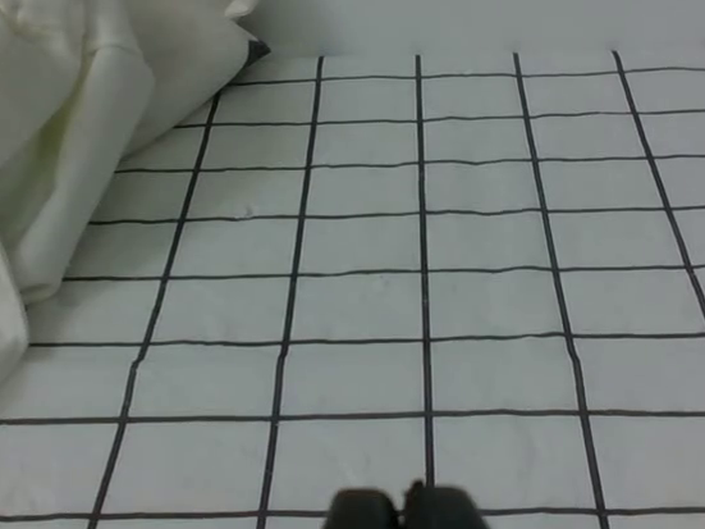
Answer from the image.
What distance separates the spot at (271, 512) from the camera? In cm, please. Its depth is about 33.8 centimeters.
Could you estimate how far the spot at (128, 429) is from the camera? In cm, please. About 36.4 centimeters.
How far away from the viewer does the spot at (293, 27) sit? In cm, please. I'd say 58.5 centimeters.
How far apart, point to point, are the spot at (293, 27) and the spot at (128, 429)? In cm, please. My estimate is 28.3 centimeters.
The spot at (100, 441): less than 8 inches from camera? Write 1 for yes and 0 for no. 0
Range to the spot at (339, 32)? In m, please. 0.588 meters, roughly.
